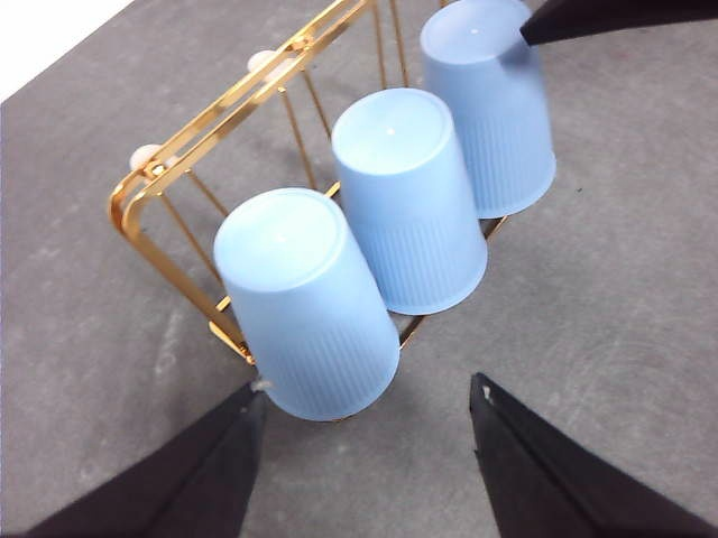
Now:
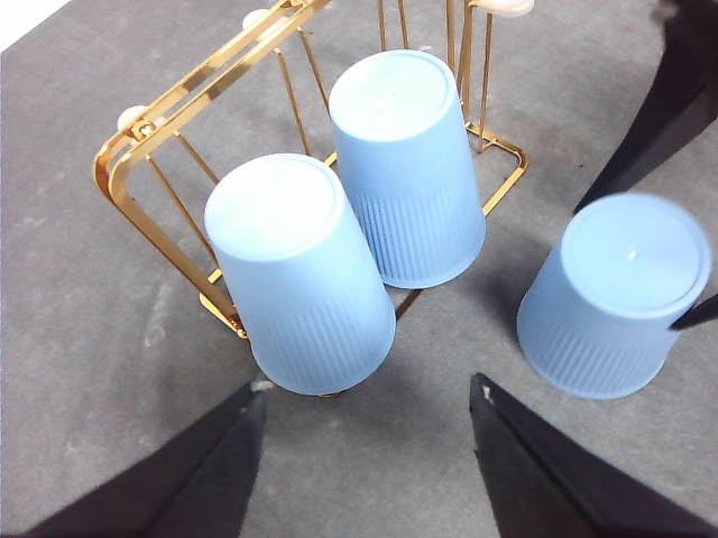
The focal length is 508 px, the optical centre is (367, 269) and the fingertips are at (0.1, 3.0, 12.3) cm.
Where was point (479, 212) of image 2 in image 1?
[480, 239]
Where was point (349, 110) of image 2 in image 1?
[351, 146]
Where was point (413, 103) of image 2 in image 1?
[411, 139]
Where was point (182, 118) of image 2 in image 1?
[193, 157]
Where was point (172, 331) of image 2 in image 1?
[182, 358]
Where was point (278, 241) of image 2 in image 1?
[284, 271]
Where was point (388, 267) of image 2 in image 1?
[391, 294]
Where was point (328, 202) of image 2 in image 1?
[332, 233]
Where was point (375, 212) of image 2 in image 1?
[377, 242]
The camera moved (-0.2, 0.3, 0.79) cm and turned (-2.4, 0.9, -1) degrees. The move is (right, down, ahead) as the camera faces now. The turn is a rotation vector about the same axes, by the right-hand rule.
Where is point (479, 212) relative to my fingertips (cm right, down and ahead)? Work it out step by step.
In image 1: (480, 239)
Lens distortion: small
With the camera's turn undone = (480, 239) rotated by (2.4, -0.9, 1) degrees = (473, 220)
Disparity in y = 220 - 212 = 8 px, too small to triangulate
Depth by eye ≈ 28.2 cm
Right of the camera = (x - centre x) * depth / focal length = (479 - 367) * 28.2 / 508 = 6.2 cm
Down from the camera = (y - centre y) * depth / focal length = (212 - 269) * 28.2 / 508 = -3.2 cm
From the fingertips = (right, down, depth) - fingertips = (6.2, -3.2, 28.2) - (0.1, 3.0, 12.3) = (6.1, -6.2, 15.9) cm
Between the fingers? no
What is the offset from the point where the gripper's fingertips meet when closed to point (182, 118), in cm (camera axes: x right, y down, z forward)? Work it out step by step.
In image 1: (193, 157)
Lens distortion: small
With the camera's turn undone = (193, 157) rotated by (2.4, -0.9, 1) degrees = (184, 131)
Disparity in y = 131 - 118 = 13 px
Pixels from centre = 131 - 269 = -138 px
Depth = (focal length * move down - pixels from centre * move ahead) / disparity = (508 * 0.3 - (-138) * 0.79) / 13 = (152.4 - (-109.02)) / 13 = 261.42 / 13 = 20.1 cm
Right of the camera = (x - centre x) * depth / focal length = (182 - 367) * 20.1 / 508 = -7.3 cm
Down from the camera = (y - centre y) * depth / focal length = (118 - 269) * 20.1 / 508 = -6.0 cm
From the fingertips = (right, down, depth) - fingertips = (-7.3, -6.0, 20.1) - (0.1, 3.0, 12.3) = (-7.4, -9.0, 7.8) cm
Between the fingers? no
